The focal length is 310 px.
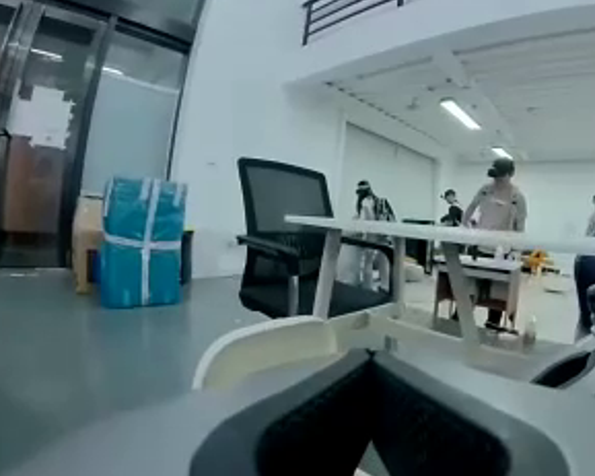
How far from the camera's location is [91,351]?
143.9 centimetres

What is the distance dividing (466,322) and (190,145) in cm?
311.3

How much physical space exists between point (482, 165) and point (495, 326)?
440.9 cm

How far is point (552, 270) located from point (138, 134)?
23.734 feet

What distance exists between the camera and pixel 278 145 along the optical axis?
12.372 feet

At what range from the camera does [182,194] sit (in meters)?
2.224

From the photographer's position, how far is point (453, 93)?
3.518m

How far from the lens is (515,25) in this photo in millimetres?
1687

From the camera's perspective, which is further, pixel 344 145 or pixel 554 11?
pixel 344 145

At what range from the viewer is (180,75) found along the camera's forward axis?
3.201 m

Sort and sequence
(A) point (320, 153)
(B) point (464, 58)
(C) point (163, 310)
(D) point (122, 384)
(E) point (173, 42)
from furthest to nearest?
(A) point (320, 153), (E) point (173, 42), (B) point (464, 58), (C) point (163, 310), (D) point (122, 384)

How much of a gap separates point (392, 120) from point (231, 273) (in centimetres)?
379.0

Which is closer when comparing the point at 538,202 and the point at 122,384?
the point at 122,384

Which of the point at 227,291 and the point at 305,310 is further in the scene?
the point at 227,291

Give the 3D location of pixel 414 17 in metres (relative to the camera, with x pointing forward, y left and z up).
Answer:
(2.232, -0.979, 1.983)

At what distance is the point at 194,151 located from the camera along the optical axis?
3.173 meters

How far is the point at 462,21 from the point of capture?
191.1cm

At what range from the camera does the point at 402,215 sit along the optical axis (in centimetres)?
571.6

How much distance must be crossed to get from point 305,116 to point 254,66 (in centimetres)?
93.0

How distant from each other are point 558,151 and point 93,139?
7384 mm

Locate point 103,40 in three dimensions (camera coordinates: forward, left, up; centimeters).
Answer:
(257.6, 199.9, 184.6)

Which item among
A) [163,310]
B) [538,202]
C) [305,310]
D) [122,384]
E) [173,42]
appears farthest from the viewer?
[538,202]

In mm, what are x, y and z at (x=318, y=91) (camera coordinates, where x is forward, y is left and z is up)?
(4000, -230, 2008)
